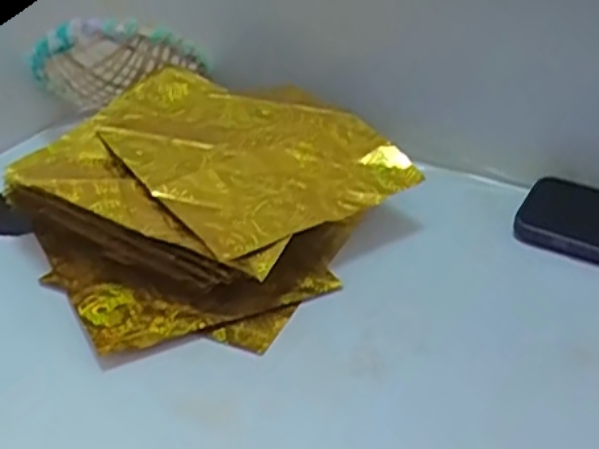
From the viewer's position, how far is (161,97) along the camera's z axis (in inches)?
19.64

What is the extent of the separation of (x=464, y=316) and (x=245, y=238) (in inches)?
4.91

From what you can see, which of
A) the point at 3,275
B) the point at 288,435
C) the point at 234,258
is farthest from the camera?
the point at 3,275

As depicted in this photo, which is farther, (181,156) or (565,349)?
(181,156)

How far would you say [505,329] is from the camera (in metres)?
0.40

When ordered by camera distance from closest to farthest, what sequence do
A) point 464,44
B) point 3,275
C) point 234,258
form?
point 234,258
point 3,275
point 464,44

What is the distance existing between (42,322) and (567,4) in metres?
0.37

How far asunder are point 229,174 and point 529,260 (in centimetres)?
18.2

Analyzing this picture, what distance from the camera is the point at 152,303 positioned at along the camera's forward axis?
40.8 centimetres

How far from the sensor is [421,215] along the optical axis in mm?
495

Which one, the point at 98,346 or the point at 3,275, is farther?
the point at 3,275

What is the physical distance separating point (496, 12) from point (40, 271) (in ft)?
1.28

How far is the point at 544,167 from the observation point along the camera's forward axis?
603 mm

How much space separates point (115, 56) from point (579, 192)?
1.065 feet

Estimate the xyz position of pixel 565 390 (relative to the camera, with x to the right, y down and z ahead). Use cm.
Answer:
(13.9, 8.7, 39.4)

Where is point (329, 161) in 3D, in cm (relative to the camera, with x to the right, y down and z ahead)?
(1.9, -3.9, 46.7)

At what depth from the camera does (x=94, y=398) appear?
0.36 m

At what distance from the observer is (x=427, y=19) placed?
2.298 ft

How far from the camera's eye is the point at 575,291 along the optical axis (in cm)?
42.3

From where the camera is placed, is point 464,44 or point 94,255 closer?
point 94,255

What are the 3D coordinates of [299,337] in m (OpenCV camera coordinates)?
(0.000, 0.058, 0.394)

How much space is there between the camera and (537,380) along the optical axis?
39.4 cm

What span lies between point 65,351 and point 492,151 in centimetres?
45.2
